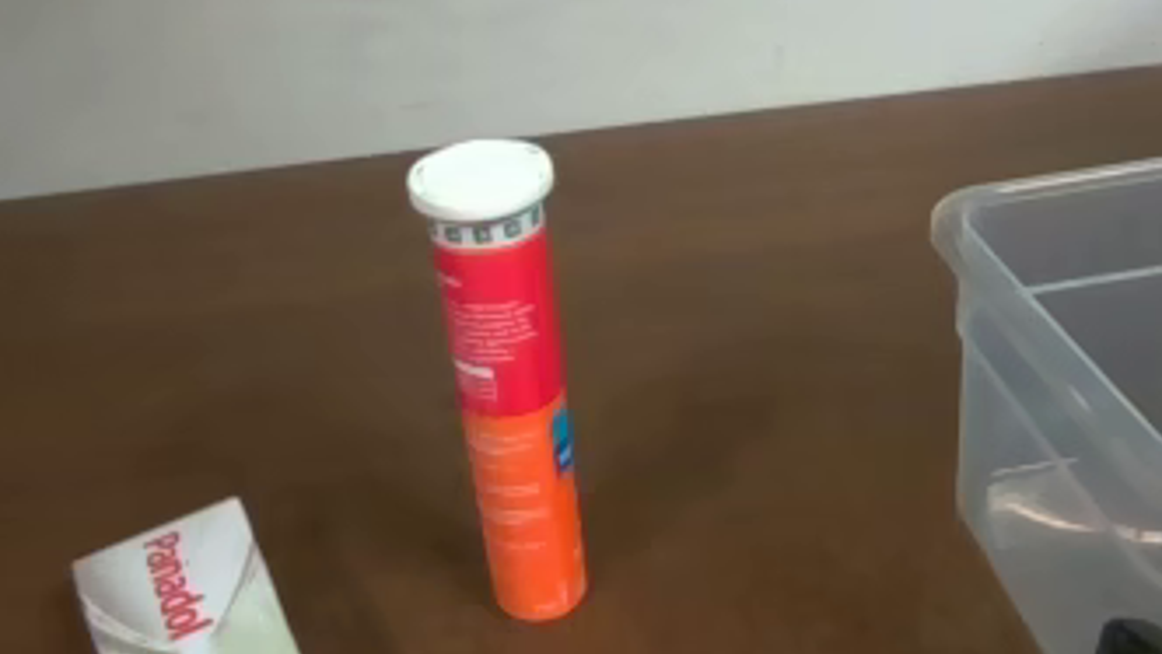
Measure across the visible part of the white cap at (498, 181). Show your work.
Physical size ≈ 3.4 cm
Endpoints: (407, 181), (551, 181)
Size in the image = 551 − 407 = 144 px
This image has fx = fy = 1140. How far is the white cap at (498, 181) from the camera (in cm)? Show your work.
Distance from the camera = focal length × physical size / size in the image = 1140 × 3.4 / 144 = 26.9 cm
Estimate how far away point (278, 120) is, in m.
0.631
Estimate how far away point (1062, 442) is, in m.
0.249
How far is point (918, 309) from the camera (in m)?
0.445
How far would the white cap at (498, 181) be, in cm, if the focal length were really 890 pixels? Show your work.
Distance from the camera = focal length × physical size / size in the image = 890 × 3.4 / 144 = 21.0 cm
